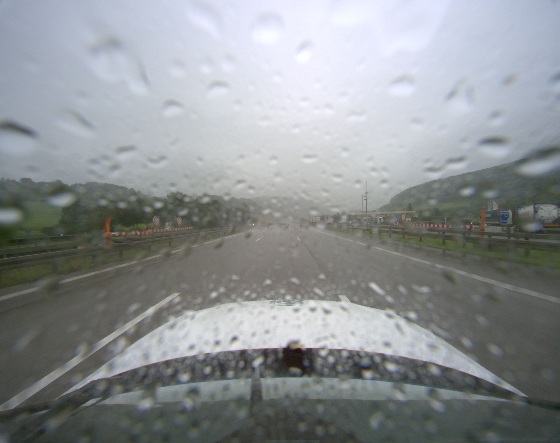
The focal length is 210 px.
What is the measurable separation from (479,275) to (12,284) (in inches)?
487

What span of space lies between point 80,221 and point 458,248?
280 ft

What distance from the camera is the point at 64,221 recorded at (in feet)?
204

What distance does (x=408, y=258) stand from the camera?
27.2 feet

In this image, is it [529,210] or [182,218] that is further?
[529,210]

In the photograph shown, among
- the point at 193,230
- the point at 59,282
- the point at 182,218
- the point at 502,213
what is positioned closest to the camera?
the point at 59,282

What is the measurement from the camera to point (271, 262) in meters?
7.76

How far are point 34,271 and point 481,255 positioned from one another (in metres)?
16.5

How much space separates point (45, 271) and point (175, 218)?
10.2 meters

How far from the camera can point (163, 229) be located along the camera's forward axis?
49.2 ft

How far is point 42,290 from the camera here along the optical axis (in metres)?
4.92

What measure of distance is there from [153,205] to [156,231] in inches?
67.0

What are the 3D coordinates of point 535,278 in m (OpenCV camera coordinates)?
(6.34, 1.45, 5.29)

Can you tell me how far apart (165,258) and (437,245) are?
1674 cm

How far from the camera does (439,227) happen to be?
1358 cm

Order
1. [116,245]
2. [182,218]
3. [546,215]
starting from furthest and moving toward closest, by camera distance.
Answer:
[546,215], [182,218], [116,245]

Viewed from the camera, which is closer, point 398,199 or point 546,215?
point 546,215

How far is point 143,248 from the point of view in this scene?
13.6 m

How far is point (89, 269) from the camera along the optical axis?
7233 millimetres

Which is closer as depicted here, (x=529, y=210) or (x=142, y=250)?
(x=142, y=250)

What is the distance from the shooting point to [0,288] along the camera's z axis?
5231 mm

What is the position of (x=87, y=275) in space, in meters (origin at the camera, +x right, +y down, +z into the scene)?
(-6.01, 1.66, 6.40)

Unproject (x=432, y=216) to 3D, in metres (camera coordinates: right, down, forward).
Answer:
(9.89, -0.24, 13.91)
